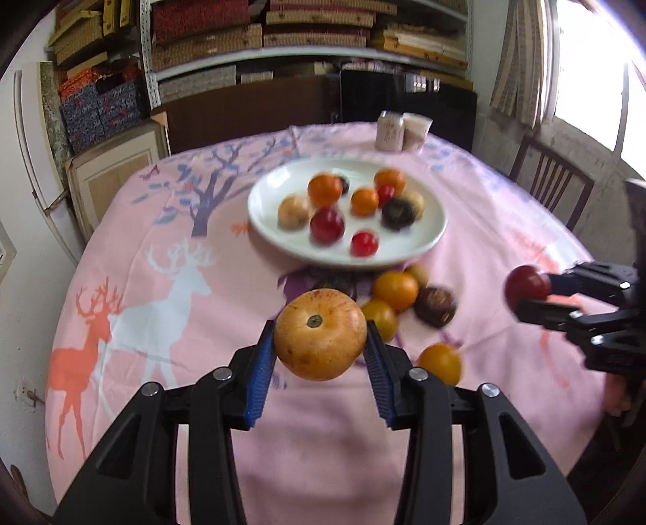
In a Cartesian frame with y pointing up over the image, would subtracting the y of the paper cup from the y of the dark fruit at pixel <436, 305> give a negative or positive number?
Negative.
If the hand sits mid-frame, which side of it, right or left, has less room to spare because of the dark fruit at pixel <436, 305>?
Right.
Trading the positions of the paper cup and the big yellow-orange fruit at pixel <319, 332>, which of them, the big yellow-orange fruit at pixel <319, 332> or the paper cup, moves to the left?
The paper cup.
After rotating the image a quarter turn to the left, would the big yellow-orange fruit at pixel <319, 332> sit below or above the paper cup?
Below.
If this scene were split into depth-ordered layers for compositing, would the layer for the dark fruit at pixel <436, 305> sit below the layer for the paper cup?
No.
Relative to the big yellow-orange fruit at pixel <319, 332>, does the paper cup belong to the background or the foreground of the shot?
The background.
